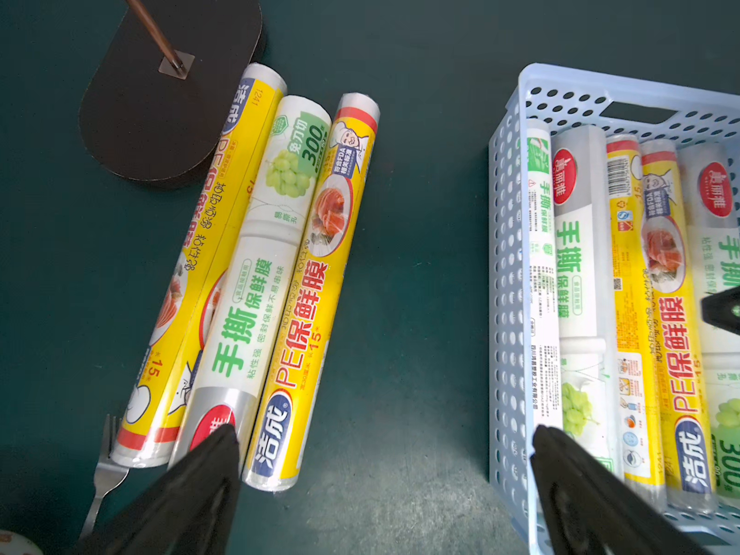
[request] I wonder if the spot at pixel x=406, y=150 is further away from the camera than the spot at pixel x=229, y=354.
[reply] yes
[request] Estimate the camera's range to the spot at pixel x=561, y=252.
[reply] 266 millimetres
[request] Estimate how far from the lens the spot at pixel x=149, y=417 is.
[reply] 229 millimetres
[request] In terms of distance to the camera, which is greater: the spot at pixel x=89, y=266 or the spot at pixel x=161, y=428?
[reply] the spot at pixel x=89, y=266
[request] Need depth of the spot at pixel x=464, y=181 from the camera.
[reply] 312 millimetres
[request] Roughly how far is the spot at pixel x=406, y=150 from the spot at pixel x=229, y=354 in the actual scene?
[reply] 237 millimetres
